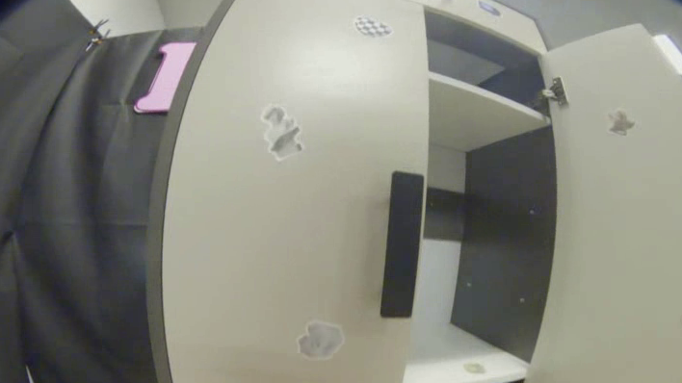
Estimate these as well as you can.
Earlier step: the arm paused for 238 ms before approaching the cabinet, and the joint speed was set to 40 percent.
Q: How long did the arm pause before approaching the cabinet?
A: The arm paused for 238 ms.
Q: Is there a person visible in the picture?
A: No, nobody is visible.
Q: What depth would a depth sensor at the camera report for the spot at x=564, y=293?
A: The spot at x=564, y=293 sits about 32.3 cm away.
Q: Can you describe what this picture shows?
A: A pale cabinet with stickers on its doors stands with its right door open, showing nearly empty shelves, next to some black cloth with a pink object on the left.
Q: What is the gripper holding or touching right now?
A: Nothing that can be seen
